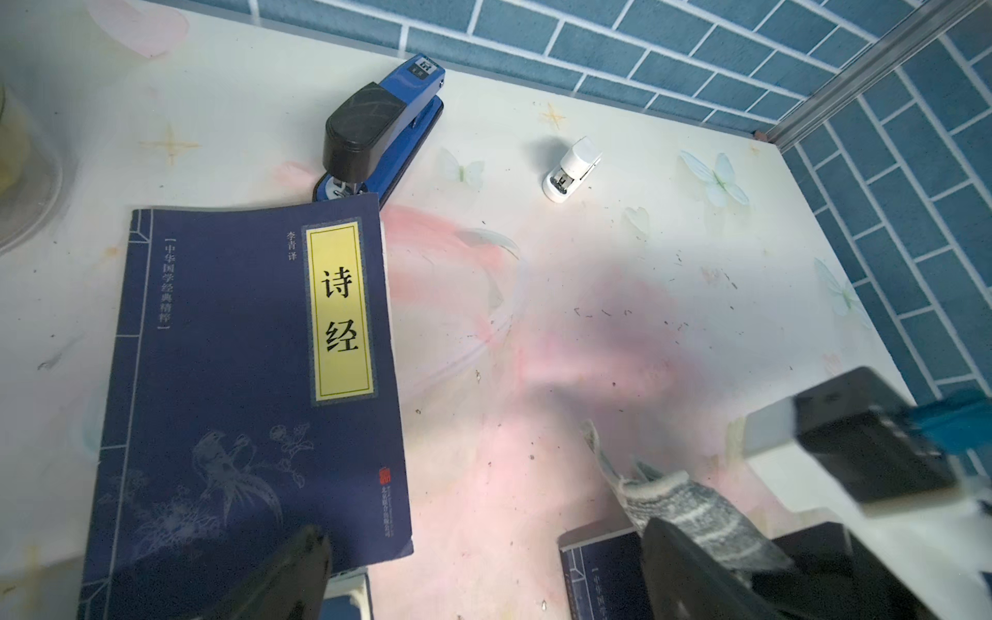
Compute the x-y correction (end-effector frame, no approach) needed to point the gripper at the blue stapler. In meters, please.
left by 0.062 m, up by 0.094 m
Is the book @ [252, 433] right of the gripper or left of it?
left
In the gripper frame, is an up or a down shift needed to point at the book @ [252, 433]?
down
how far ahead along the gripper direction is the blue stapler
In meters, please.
around 0.163 m
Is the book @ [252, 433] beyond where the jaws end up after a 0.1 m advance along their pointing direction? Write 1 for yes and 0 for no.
0
